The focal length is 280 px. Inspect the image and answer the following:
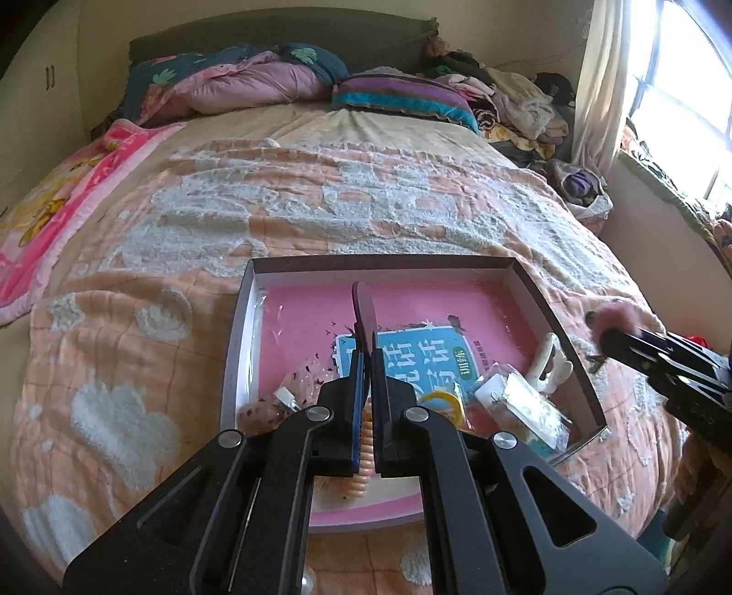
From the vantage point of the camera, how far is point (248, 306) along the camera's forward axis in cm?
23.5

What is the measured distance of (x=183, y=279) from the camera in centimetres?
26.1

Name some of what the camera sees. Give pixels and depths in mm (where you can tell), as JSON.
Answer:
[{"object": "yellow ring", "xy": [441, 403]}, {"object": "clear packet", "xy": [525, 412]}, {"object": "blue printed card", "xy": [425, 357], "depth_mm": 238}, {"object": "shallow box", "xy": [526, 309], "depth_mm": 289}, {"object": "bed", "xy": [320, 196], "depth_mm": 414}]

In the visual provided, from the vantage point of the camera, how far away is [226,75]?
76.6 cm

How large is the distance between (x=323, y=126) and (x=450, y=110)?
0.58 metres

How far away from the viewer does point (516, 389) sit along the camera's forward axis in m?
0.18

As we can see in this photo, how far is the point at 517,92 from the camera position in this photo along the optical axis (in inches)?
47.17

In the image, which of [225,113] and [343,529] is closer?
[343,529]

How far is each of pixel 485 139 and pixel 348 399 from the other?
1.67 m

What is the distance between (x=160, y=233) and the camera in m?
0.32

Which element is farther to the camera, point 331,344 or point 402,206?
point 402,206

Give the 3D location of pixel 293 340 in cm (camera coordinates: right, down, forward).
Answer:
(-6.3, 4.3, 24.0)

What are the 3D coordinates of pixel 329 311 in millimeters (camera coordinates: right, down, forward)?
(-34, 19, 266)

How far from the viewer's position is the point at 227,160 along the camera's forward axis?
1.525 ft

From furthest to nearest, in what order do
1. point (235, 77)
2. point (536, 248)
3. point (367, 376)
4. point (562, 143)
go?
point (562, 143), point (235, 77), point (536, 248), point (367, 376)

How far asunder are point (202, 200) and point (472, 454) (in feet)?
1.53

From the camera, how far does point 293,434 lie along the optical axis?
69 mm

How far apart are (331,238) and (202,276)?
0.523 feet
